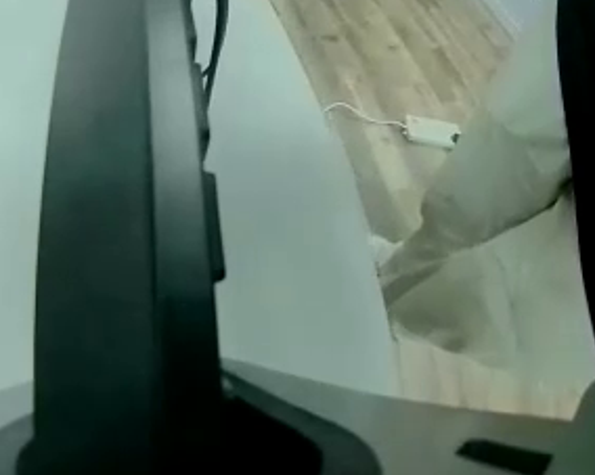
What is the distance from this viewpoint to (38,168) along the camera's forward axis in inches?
5.60

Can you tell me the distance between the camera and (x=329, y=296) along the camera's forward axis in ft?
0.550

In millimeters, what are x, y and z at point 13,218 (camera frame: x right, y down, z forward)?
(-159, -8, 132)

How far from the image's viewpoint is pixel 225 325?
0.150 meters

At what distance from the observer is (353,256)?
0.175 meters

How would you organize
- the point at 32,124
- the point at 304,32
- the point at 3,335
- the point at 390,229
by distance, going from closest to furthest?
the point at 3,335
the point at 32,124
the point at 390,229
the point at 304,32

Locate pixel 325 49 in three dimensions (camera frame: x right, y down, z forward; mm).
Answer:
(163, -753, 1235)

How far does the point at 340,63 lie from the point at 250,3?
1.159 metres

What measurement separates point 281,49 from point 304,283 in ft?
0.499

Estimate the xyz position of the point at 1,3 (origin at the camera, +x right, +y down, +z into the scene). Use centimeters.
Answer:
(-25.7, -23.3, 16.1)

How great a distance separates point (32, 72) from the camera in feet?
0.506

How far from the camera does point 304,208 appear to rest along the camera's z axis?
6.84 inches

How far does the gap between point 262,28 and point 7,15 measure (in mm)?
237

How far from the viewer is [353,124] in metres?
1.156

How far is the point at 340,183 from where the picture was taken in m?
0.182

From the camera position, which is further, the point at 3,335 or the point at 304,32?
the point at 304,32

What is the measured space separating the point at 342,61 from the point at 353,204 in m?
1.260

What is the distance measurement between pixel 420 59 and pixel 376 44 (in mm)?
198

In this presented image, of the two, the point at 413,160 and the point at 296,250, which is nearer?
the point at 296,250

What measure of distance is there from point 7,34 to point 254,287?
0.289 metres

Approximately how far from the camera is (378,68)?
1263mm

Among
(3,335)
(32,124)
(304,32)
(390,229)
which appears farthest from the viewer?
(304,32)

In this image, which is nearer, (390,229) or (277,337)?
(277,337)
